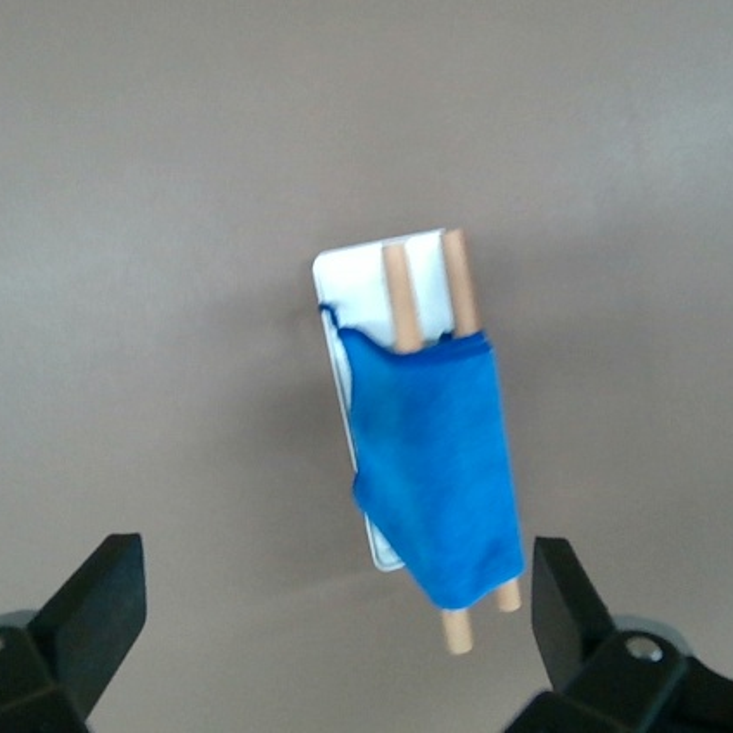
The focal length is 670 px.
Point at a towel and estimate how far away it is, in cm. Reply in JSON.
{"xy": [434, 486], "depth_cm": 37.5}
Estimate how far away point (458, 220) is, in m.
0.51
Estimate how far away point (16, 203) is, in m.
0.45
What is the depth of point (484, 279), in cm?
51.2
